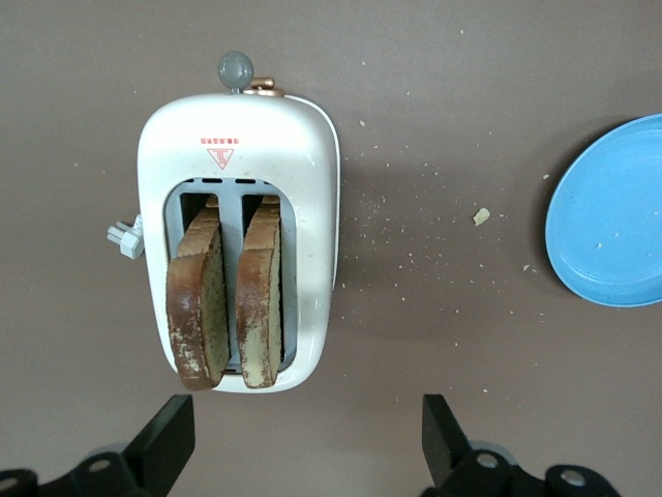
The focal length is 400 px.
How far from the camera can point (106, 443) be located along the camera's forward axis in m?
0.552

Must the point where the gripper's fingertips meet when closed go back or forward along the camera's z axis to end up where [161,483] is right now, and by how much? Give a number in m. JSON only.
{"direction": "back", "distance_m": 0.040}

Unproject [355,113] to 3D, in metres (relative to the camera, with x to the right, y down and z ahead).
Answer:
(0.020, -0.138, 0.396)

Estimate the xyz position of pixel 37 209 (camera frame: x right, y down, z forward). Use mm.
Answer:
(-328, -48, 439)

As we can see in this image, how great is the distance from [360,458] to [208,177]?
45.2 cm

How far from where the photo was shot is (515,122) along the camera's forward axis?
0.394 m

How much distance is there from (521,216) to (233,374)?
0.329 meters

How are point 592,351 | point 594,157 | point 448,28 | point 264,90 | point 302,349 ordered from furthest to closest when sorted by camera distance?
1. point 592,351
2. point 594,157
3. point 448,28
4. point 264,90
5. point 302,349

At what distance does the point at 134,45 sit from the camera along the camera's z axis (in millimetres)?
381

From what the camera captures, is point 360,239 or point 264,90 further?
point 360,239

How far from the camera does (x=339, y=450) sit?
54.3 centimetres

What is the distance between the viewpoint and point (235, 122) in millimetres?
248

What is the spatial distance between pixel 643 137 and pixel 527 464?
430mm

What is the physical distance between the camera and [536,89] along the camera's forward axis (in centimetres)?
38.4

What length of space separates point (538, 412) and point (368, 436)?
22.1 centimetres

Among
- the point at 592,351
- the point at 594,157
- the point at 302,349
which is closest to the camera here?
the point at 302,349

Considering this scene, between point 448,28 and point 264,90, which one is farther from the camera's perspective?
point 448,28

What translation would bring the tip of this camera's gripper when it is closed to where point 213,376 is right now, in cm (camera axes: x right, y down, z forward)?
(-6.7, 1.7, 9.1)

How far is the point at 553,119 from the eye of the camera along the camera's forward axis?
39.2 cm

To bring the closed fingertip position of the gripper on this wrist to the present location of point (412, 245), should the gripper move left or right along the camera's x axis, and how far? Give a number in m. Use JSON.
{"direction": "right", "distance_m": 0.095}

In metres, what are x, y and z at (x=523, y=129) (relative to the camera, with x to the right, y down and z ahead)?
(0.188, -0.123, 0.396)

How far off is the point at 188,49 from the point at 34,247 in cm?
28.7

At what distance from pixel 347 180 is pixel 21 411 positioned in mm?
535

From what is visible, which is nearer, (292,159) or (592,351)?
(292,159)

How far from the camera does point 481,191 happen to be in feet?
1.371

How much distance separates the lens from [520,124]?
0.395 meters

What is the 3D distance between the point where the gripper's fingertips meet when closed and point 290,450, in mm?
437
